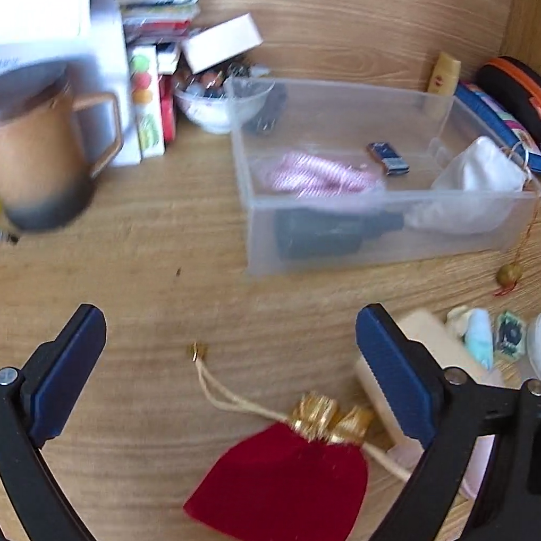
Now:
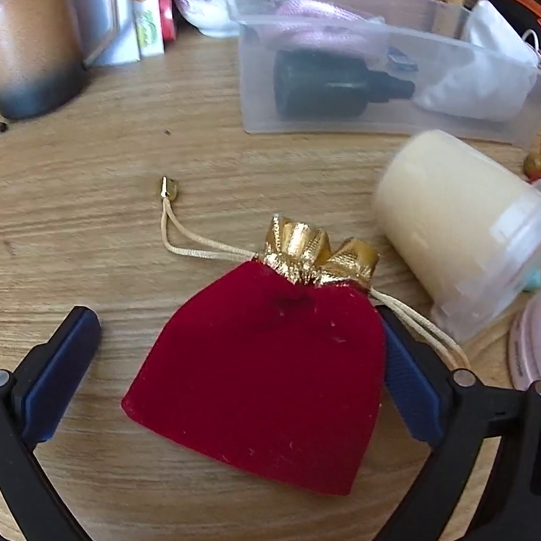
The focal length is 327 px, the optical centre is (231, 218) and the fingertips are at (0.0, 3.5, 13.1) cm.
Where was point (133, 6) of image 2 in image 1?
[135, 110]
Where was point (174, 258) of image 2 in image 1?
[200, 404]
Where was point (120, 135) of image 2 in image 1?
[135, 270]
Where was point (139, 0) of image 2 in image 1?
[141, 103]
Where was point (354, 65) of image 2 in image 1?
[349, 216]
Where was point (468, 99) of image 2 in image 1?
[454, 224]
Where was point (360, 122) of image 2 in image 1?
[353, 258]
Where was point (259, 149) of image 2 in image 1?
[262, 293]
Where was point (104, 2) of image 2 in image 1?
[108, 117]
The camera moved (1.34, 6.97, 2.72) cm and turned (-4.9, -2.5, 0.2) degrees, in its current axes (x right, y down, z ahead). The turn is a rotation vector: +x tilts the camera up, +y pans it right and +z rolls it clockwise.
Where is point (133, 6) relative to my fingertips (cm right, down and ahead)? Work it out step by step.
In image 1: (135, 110)
Lens distortion: too large to triangulate
Depth ≈ 23.6 cm
Right of the camera ≈ -8.7 cm
Down from the camera ≈ -18.7 cm
Offset = (right, down, depth) − fingertips = (-8.7, -18.7, 23.6) − (0.0, 3.5, 13.1) = (-8.7, -22.2, 10.5) cm
Would closing now pinch that exact spot? no
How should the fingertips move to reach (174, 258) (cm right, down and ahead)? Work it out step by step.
In image 1: (200, 404)
Lens distortion: too large to triangulate
Depth ≈ 13.6 cm
Right of the camera = (x − centre x) × depth ÷ focal length = (174 − 231) × 13.6 ÷ 327 = -2.4 cm
Down from the camera = (y − centre y) × depth ÷ focal length = (258 − 218) × 13.6 ÷ 327 = 1.7 cm
Offset = (right, down, depth) − fingertips = (-2.4, 1.7, 13.6) − (0.0, 3.5, 13.1) = (-2.4, -1.8, 0.5) cm
Would closing now pinch that exact spot? maybe
